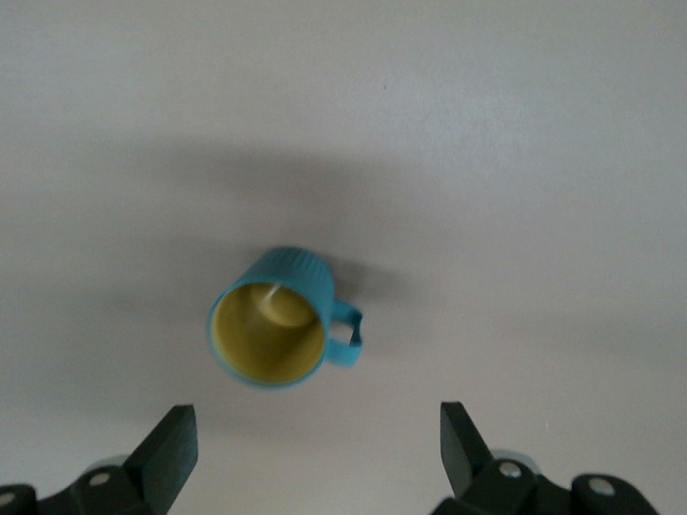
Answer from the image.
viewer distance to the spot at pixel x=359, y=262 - 14.4 inches
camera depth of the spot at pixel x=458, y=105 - 12.8 inches
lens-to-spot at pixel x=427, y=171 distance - 13.4 inches
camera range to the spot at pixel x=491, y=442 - 16.0 inches
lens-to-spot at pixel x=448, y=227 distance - 13.8 inches
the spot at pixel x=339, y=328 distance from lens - 15.1 inches
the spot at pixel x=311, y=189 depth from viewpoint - 13.8 inches
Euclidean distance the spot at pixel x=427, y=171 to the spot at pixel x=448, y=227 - 2.0 inches
